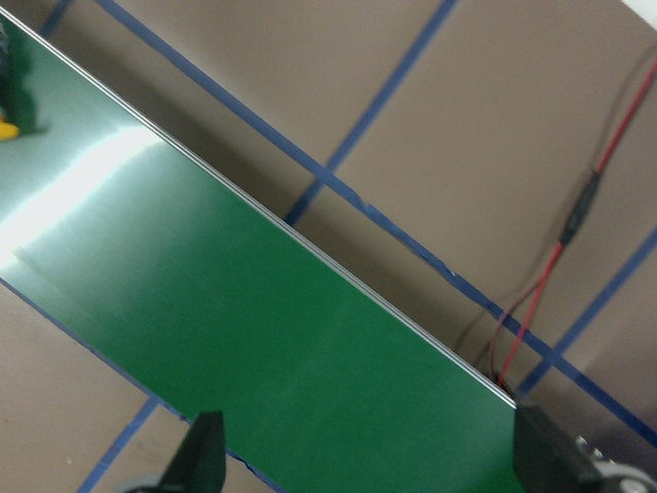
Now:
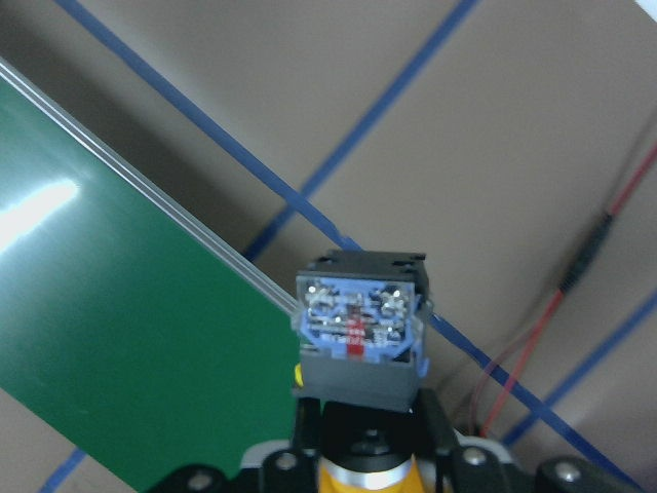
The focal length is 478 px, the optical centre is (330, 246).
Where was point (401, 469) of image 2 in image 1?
moved
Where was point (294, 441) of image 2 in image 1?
on the gripper
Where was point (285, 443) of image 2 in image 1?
on the gripper
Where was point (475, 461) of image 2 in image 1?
on the gripper
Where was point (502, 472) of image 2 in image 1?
on the gripper
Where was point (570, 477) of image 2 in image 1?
on the gripper
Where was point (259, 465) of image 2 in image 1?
on the gripper
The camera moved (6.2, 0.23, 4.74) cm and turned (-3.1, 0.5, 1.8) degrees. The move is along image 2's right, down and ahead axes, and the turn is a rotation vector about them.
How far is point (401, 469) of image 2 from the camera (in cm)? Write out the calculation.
In image 1: it moved, so can't triangulate
Depth ≈ 13.4 cm
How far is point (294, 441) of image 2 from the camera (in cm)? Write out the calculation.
In image 1: it moves with the camera, so can't triangulate
Depth ≈ 12.5 cm
